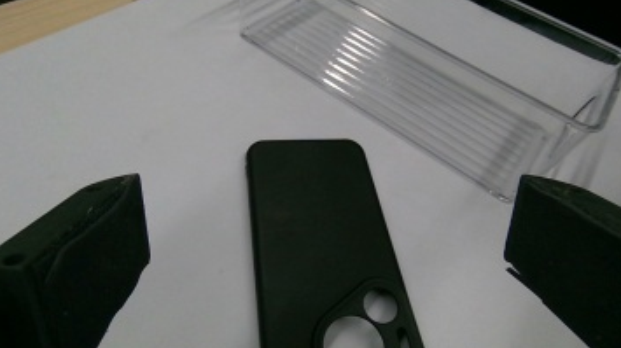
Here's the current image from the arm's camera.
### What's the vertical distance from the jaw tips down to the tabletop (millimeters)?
I'd estimate 104 mm.

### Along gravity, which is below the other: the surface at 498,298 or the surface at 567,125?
It's the surface at 498,298.

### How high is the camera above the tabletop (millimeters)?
It's 194 mm up.

